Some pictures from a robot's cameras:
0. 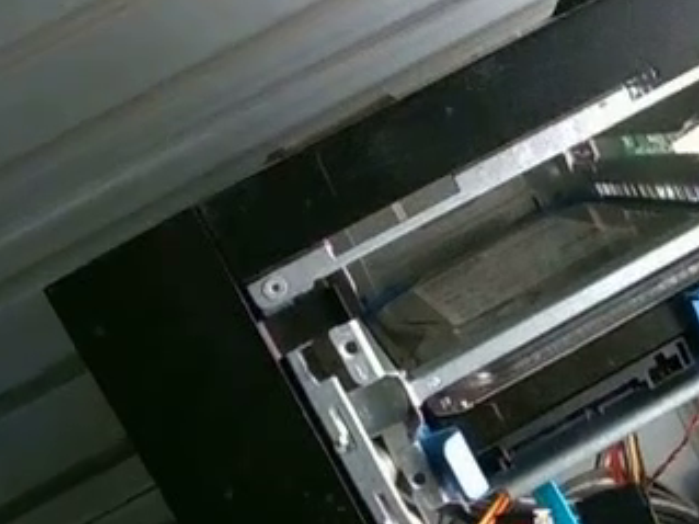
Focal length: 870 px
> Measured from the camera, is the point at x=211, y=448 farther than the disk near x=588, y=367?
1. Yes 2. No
2
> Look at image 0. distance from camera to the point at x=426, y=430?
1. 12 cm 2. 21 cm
2
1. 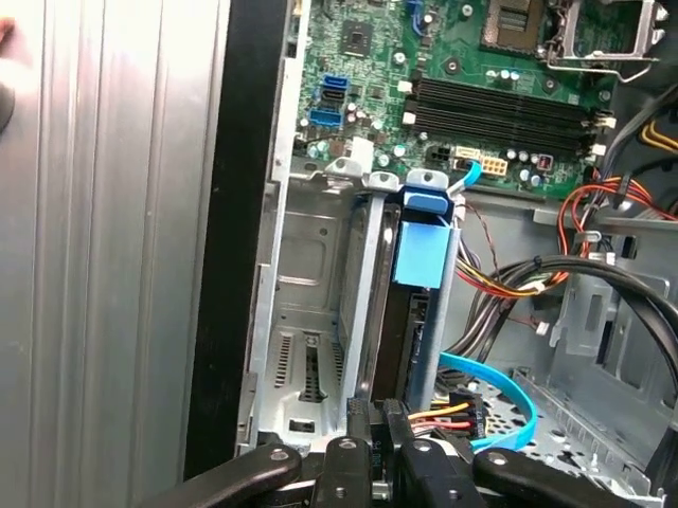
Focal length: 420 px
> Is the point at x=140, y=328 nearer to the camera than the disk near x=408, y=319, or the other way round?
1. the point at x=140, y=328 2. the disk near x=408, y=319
2
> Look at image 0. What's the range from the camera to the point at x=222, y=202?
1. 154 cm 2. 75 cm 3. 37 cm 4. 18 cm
4
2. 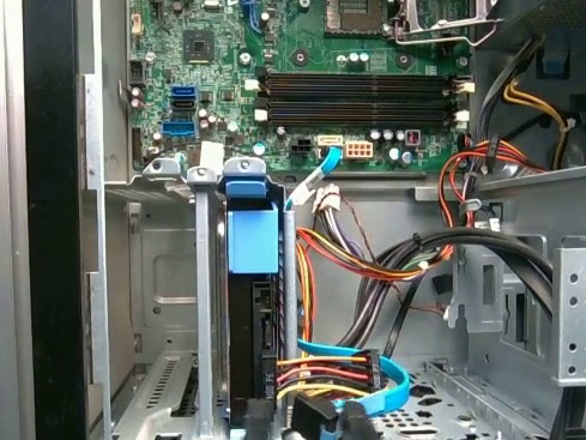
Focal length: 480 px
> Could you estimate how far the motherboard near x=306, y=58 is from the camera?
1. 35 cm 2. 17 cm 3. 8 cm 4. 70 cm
1
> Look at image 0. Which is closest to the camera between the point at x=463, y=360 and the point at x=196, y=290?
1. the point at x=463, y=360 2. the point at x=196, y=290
2
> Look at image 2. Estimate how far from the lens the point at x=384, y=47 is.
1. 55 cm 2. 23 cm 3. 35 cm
3
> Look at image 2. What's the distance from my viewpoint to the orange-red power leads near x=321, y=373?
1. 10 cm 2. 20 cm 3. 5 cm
2
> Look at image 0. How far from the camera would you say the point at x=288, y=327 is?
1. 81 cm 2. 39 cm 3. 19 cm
3
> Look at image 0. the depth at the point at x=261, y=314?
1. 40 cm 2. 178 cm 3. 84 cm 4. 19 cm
4
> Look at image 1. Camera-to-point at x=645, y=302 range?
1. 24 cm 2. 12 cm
1
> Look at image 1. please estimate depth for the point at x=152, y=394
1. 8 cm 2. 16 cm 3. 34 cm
3
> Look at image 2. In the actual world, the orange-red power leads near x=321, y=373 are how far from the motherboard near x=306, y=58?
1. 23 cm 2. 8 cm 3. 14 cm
1
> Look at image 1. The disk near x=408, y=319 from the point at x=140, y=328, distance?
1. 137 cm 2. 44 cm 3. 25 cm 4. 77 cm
3
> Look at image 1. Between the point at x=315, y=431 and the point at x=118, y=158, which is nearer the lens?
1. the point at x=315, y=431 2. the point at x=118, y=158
1
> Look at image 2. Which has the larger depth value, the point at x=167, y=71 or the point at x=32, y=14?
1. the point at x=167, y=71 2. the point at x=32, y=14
1
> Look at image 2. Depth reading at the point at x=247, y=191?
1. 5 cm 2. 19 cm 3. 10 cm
2
